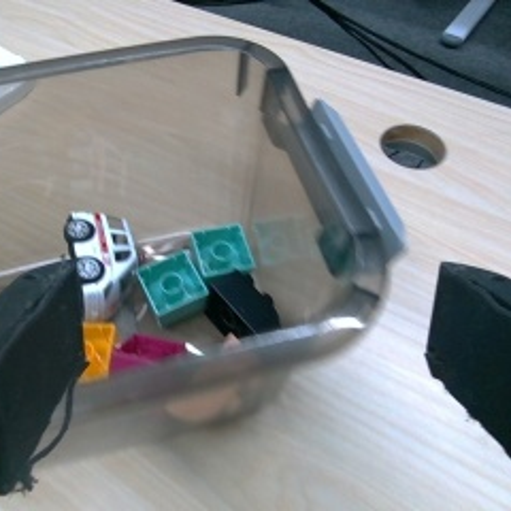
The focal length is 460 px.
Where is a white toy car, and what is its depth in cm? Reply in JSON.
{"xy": [99, 256], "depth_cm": 25.6}
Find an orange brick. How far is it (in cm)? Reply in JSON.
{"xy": [96, 350], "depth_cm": 24.6}
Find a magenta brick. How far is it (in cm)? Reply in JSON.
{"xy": [147, 350], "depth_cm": 24.5}
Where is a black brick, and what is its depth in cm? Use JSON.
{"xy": [243, 305], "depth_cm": 24.7}
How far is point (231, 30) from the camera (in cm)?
45.5
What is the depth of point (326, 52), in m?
0.432
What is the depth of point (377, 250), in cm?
15.1
